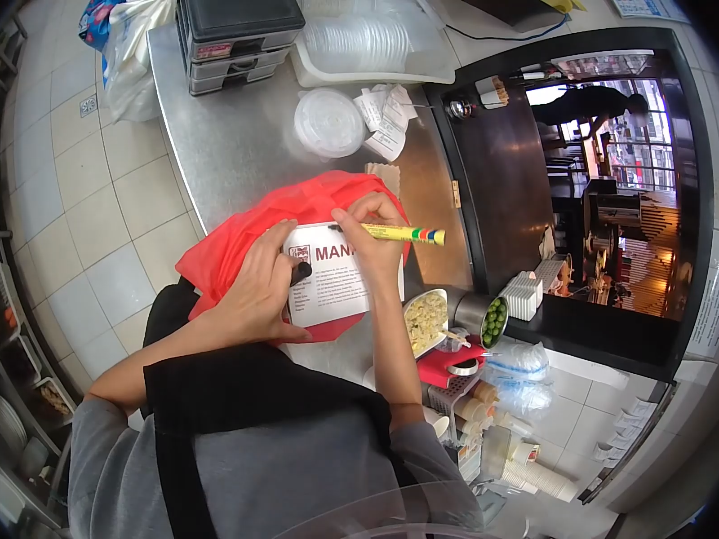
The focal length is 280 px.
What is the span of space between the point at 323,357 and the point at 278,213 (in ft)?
1.022

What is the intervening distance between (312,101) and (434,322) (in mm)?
530

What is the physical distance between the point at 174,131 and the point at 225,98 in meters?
0.106

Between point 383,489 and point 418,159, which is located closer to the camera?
point 383,489

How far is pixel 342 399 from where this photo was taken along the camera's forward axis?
10.35 inches

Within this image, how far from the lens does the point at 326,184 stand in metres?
0.409

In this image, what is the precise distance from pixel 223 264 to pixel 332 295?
0.154m

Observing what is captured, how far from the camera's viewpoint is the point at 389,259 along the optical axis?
12.15 inches

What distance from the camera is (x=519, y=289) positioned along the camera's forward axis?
76.1 centimetres

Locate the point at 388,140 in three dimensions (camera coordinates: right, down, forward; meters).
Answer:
(0.060, -0.263, 0.522)

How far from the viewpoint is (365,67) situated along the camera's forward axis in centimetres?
39.9

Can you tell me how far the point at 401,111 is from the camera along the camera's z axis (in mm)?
537

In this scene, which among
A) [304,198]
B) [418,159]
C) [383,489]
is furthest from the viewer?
[418,159]

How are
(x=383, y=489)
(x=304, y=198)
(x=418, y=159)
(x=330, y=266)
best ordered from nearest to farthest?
(x=383, y=489), (x=330, y=266), (x=304, y=198), (x=418, y=159)

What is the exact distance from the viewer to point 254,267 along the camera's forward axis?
29.2 centimetres

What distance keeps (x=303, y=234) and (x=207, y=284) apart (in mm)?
145

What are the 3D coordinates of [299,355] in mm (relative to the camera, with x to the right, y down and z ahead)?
(-118, 169, 518)

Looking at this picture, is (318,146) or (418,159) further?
(418,159)

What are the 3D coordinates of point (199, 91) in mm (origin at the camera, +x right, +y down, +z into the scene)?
(-265, -303, 334)

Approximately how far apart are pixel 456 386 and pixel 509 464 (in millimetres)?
732

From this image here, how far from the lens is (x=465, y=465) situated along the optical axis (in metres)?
0.889

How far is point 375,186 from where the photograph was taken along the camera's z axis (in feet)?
1.377
